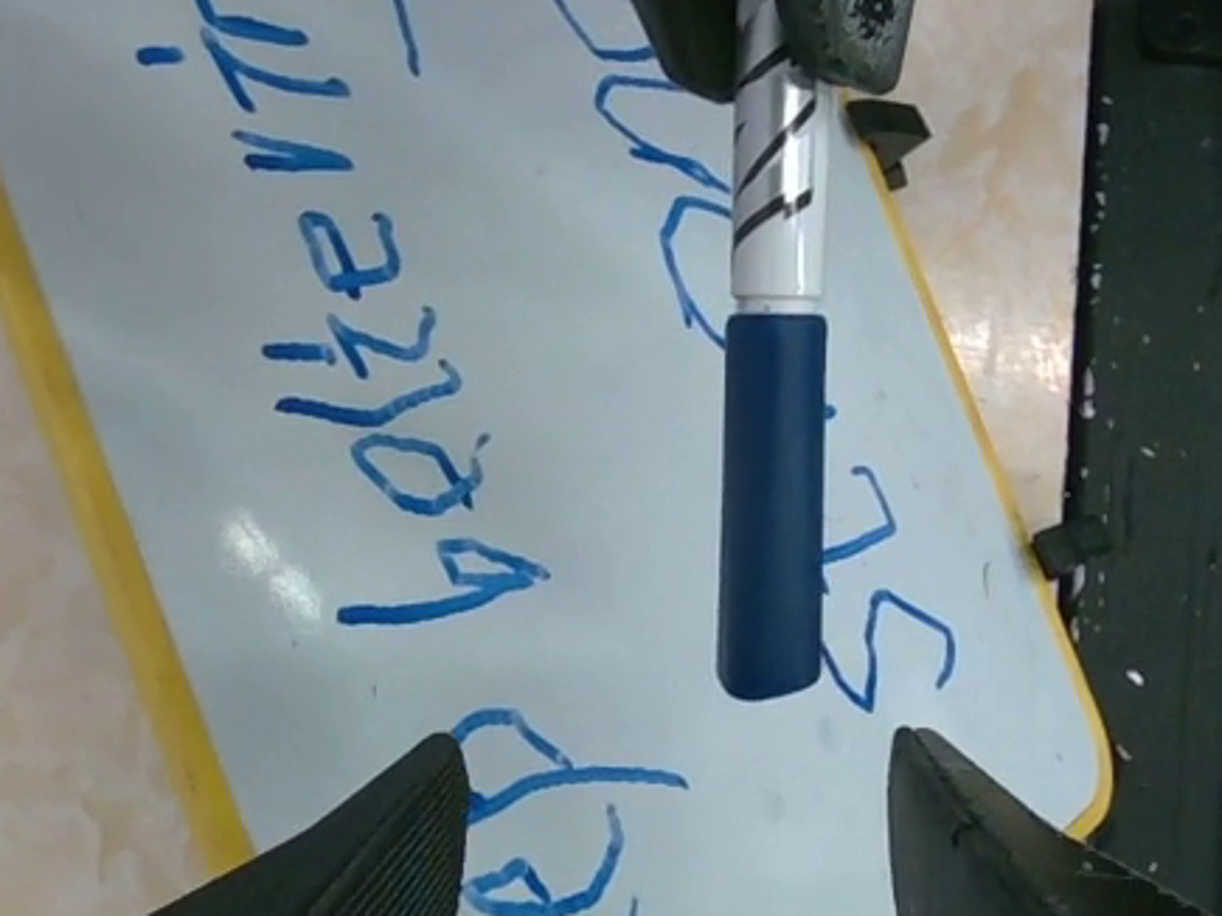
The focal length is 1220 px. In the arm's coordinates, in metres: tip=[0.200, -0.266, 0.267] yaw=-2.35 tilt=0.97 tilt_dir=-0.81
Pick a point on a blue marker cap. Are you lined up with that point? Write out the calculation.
Blue marker cap: at (768, 619)
Where the gripper would land if lowered straight down: (655, 751)
Error right in the image ≈ 0.009 m
Error up in the image ≈ 0.016 m
Image right, in the arm's axes = (cos(yaw), sin(yaw)) = (cos(-2.35), sin(-2.35)) = (-0.703, -0.711)
Image up, in the arm's axes = (-sin(yaw), cos(yaw)) = (0.711, -0.703)
Move = error right · image right + error up · image up = 0.009 · (-0.703, -0.711) + 0.016 · (0.711, -0.703) = (0.005, -0.018) m
Target = tip + move = (0.200, -0.266) + (0.005, -0.018) = (0.205, -0.284) m
Distance to move = √(0.005² + (-0.018)²) = 0.019 m
Lined up (within 0.02 m)? 0.019 < 0.02, so yes
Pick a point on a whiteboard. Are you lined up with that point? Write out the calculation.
Whiteboard: at (338, 147)
Where the gripper would land if lowered straight down: (655, 751)
Error right in the image ≈ -0.063 m
Error up in the image ≈ 0.115 m
Image right, in the arm's axes = (cos(yaw), sin(yaw)) = (cos(-2.35), sin(-2.35)) = (-0.703, -0.711)
Image up, in the arm's axes = (-sin(yaw), cos(yaw)) = (0.711, -0.703)
Move = error right · image right + error up · image up = -0.063 · (-0.703, -0.711) + 0.115 · (0.711, -0.703) = (0.126, -0.036) m
Target = tip + move = (0.200, -0.266) + (0.126, -0.036) = (0.326, -0.302) m
Distance to move = √(0.126² + (-0.036)²) = 0.131 m
Lined up (within 0.02 m)? 0.131 ≥ 0.02, so no
